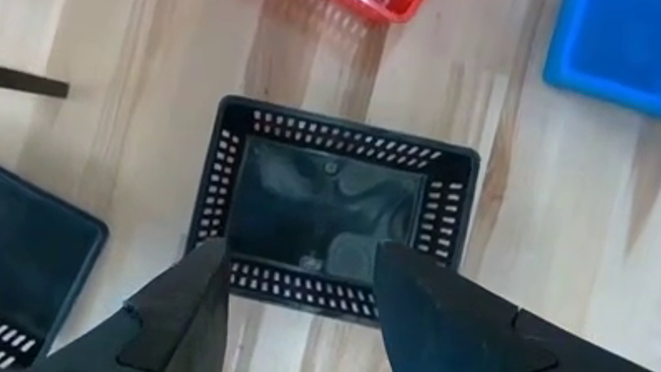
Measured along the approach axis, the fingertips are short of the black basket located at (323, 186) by 24.8 cm.
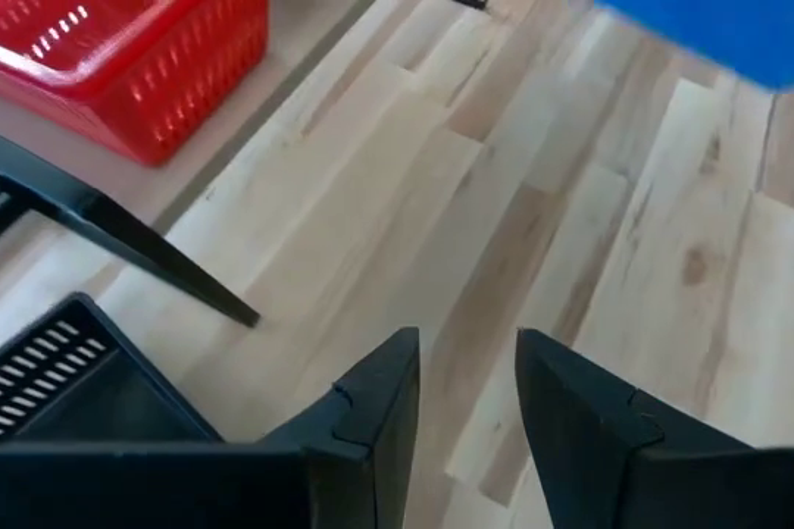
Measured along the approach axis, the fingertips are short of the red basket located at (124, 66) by 7.4 cm.
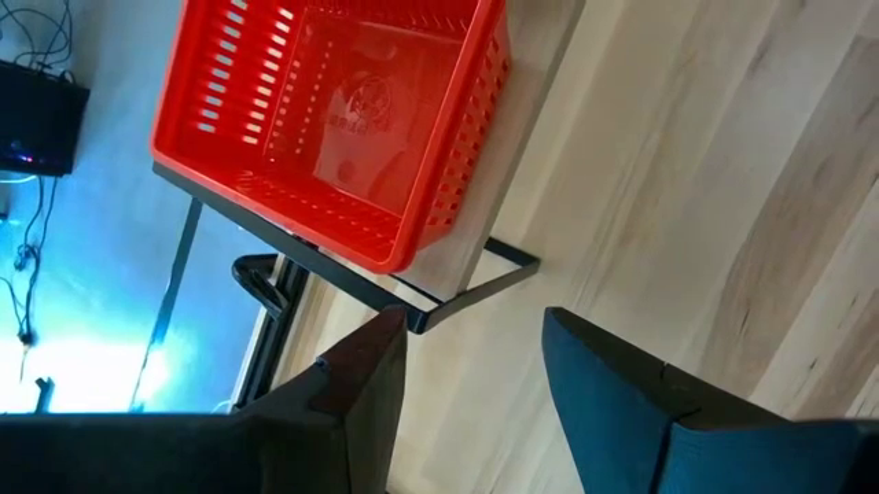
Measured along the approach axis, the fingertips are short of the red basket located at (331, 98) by 15.6 cm.
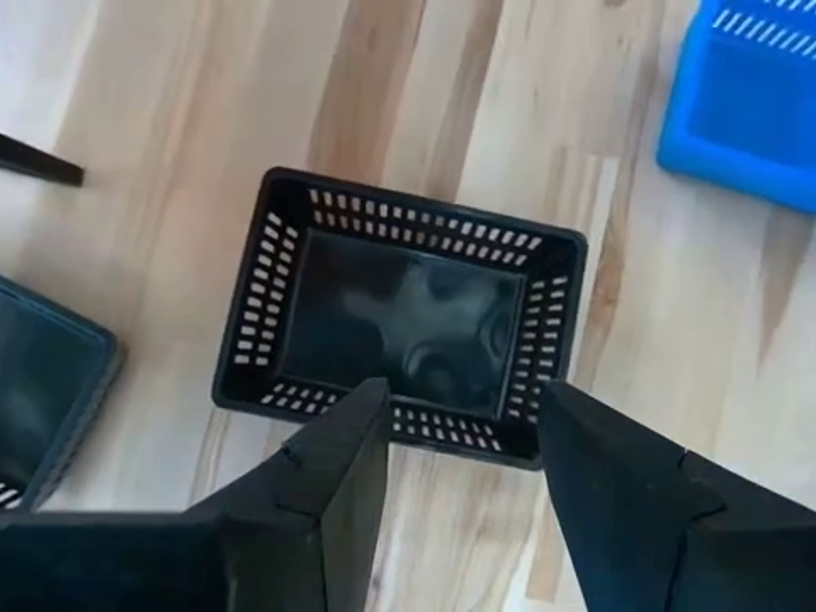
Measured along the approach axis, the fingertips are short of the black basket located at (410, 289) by 19.9 cm.
